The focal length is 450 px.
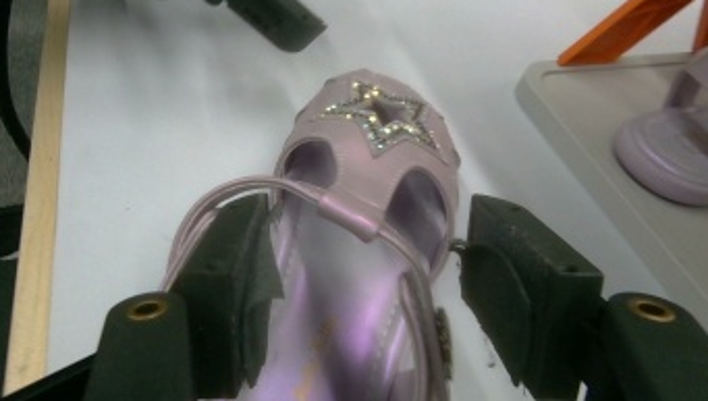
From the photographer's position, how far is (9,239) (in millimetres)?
314

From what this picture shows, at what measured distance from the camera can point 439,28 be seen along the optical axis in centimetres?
29.8

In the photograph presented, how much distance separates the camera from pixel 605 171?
0.22 metres

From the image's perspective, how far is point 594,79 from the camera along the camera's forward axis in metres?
0.27

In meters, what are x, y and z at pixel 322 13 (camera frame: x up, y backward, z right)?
(0.119, -0.285, -0.020)

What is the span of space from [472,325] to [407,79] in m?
0.14

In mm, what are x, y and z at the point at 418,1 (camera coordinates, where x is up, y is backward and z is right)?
(139, -315, 44)

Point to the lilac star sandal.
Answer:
[356, 260]

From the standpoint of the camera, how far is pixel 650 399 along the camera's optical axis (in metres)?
0.05

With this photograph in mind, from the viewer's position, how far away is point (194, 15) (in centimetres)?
26.0

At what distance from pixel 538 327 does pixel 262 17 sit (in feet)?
0.56

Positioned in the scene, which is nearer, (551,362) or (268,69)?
(551,362)

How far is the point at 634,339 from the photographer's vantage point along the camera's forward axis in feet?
0.20

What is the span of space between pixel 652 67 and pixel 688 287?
0.550 ft

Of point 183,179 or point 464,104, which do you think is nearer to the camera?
point 183,179

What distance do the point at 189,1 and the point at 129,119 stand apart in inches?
4.21

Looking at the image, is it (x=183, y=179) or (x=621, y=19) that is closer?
(x=183, y=179)

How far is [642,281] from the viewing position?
0.20 metres
